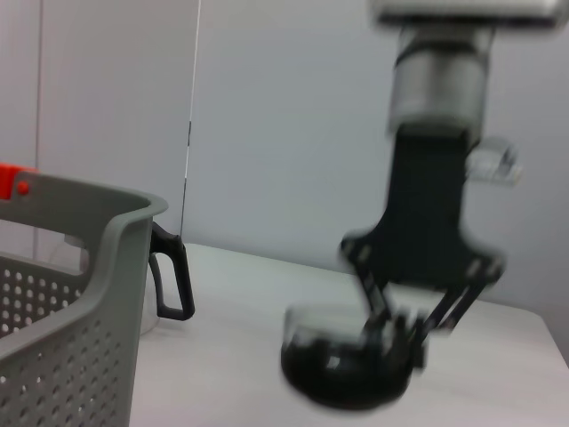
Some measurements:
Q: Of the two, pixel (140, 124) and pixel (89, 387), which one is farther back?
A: pixel (140, 124)
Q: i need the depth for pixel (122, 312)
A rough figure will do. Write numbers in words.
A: two hundred ninety-two millimetres
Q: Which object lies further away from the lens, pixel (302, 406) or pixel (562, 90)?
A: pixel (562, 90)
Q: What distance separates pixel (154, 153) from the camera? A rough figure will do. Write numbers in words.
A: eight hundred twenty-four millimetres
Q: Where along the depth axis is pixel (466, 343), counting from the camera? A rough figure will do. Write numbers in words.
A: six hundred sixty millimetres
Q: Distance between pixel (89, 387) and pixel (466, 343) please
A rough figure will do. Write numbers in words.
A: five hundred six millimetres
